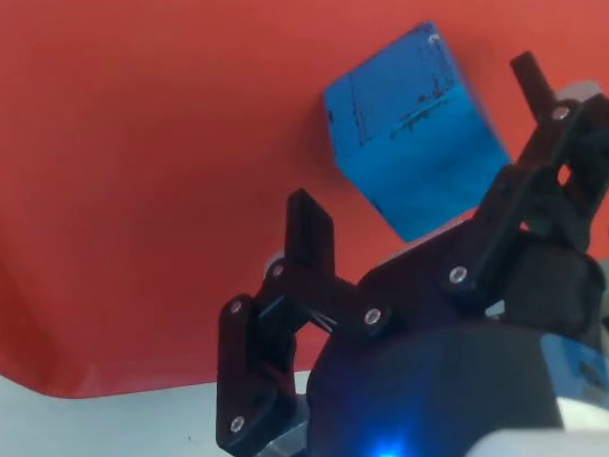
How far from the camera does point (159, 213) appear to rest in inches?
11.81

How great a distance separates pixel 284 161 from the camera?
11.22 inches

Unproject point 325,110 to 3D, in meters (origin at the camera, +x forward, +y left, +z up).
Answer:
(0.270, -0.008, 0.047)

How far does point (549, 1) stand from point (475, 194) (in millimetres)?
77

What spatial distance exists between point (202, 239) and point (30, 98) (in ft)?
0.307

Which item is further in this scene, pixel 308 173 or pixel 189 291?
pixel 189 291

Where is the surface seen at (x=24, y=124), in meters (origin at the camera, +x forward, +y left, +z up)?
(0.266, 0.108, 0.040)

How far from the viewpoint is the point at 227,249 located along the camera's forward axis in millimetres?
316

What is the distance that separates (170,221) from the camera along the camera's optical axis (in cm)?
30.3

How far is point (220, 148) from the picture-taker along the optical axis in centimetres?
27.9

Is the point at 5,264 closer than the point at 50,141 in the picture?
No

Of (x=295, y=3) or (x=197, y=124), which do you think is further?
(x=197, y=124)

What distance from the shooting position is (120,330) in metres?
0.348

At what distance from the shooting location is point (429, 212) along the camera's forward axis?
0.240 meters

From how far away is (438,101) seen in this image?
0.692 ft

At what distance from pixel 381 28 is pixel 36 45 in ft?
0.406

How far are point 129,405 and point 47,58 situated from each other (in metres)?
0.220

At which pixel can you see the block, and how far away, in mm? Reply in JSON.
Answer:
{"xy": [415, 145], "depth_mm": 221}
